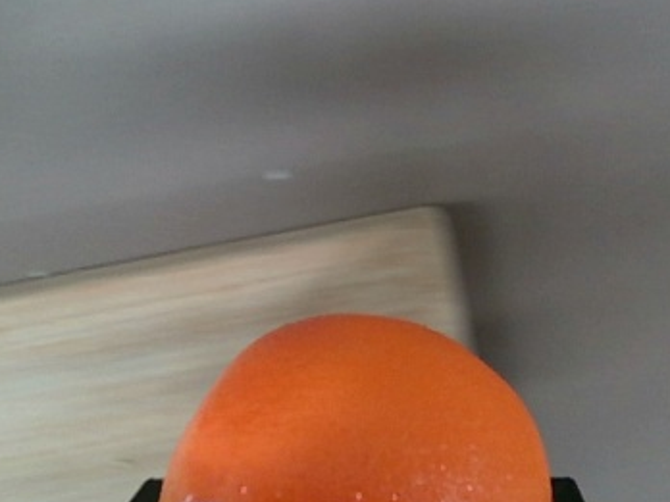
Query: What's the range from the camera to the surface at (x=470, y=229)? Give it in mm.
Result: ~246 millimeters
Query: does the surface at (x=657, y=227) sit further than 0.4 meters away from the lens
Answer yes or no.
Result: no
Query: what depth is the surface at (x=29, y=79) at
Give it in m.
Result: ~0.235 meters
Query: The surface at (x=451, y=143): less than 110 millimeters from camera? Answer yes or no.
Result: no
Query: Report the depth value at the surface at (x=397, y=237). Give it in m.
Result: ~0.237 meters
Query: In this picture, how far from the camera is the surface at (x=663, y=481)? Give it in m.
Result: ~0.281 meters
